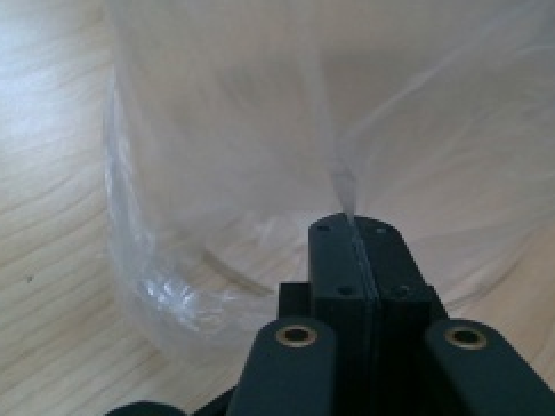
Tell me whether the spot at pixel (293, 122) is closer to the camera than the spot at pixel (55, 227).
No.
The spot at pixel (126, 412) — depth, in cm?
6.0 cm.
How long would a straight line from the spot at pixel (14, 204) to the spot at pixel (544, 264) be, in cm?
17.5 cm.
